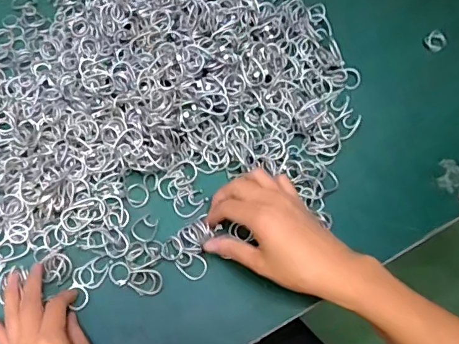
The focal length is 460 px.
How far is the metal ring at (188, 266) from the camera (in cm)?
42.0
